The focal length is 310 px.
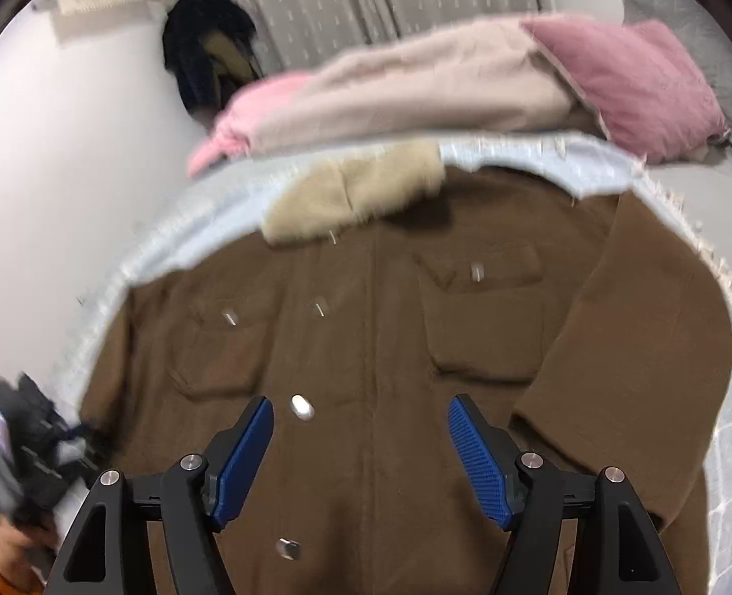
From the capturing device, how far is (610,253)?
0.208 metres

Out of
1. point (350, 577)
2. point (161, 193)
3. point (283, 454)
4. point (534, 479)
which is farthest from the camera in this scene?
point (161, 193)

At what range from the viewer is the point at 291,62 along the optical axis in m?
1.623

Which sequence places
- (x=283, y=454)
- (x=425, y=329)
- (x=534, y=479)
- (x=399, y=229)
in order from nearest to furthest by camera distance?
(x=534, y=479) → (x=283, y=454) → (x=425, y=329) → (x=399, y=229)

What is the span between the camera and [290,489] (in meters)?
0.178

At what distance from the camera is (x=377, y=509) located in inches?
6.14

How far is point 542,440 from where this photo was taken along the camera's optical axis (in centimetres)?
15.6

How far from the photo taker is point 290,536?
6.07 inches

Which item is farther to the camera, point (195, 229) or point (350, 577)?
point (195, 229)

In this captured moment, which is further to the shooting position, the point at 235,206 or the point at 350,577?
the point at 235,206

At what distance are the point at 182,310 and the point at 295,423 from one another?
23.7cm

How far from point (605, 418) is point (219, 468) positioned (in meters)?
0.202

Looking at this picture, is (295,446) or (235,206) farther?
(235,206)

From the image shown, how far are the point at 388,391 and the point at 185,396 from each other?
0.203 metres

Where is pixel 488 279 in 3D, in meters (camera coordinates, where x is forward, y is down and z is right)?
(0.260, -0.016, 0.109)

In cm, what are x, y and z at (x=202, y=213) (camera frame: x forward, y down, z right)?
(60.2, -19.0, -36.0)

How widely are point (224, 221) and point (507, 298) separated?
0.510 meters

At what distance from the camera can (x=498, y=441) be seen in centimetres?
8.0

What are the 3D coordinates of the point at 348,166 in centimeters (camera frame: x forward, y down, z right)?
(44.2, -19.9, -2.6)

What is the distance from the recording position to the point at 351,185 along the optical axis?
1.342ft

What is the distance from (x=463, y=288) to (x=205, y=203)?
644mm

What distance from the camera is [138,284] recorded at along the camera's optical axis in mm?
380
